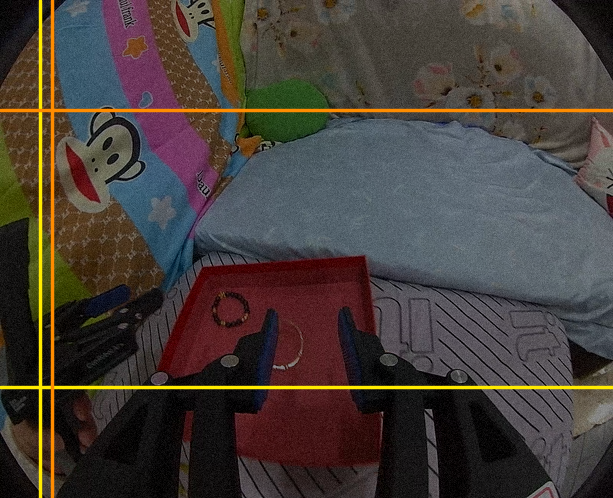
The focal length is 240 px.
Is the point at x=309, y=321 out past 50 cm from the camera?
no
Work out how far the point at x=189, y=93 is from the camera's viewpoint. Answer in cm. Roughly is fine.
43 cm
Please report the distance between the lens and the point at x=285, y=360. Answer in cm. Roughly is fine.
26 cm
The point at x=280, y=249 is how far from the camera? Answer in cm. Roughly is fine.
37 cm
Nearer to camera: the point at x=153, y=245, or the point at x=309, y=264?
the point at x=309, y=264
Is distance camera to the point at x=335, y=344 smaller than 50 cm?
yes
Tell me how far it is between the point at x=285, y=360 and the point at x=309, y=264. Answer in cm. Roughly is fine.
13 cm
